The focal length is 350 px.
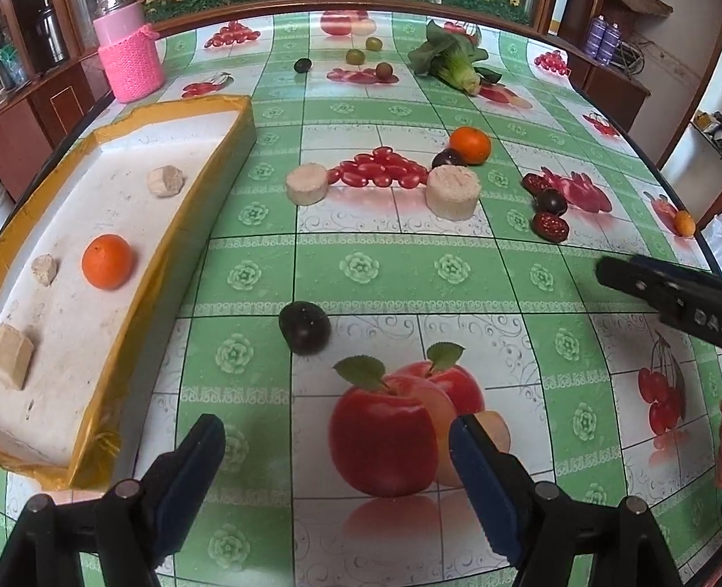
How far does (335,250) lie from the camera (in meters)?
0.209

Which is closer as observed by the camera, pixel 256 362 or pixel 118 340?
pixel 118 340

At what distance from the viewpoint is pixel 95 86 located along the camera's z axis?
34.35 inches

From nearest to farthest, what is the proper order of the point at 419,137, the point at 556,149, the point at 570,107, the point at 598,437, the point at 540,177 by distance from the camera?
the point at 598,437 → the point at 540,177 → the point at 419,137 → the point at 556,149 → the point at 570,107

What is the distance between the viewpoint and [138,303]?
12.5cm

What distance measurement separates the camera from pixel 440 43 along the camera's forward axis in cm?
34.2

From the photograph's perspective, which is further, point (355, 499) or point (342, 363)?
point (342, 363)

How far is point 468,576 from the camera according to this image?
0.114 metres

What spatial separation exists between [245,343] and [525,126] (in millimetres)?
378

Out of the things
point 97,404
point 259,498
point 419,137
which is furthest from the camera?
point 419,137

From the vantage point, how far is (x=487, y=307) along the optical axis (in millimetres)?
196

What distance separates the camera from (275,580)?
4.28 inches

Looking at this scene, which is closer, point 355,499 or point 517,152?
point 355,499

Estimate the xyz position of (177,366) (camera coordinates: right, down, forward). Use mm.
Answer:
(-96, 37, 160)

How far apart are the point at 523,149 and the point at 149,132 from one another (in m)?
0.366

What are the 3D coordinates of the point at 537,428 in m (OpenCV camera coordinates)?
(0.096, 0.069, 0.157)

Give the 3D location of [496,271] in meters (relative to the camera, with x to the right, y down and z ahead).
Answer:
(0.087, -0.015, 0.211)

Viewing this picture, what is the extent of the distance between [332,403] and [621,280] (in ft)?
0.587

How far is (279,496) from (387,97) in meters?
0.373

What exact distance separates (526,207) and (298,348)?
0.692 feet

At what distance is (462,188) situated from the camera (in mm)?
213

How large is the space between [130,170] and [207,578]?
315 millimetres

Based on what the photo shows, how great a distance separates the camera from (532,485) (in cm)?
7.0
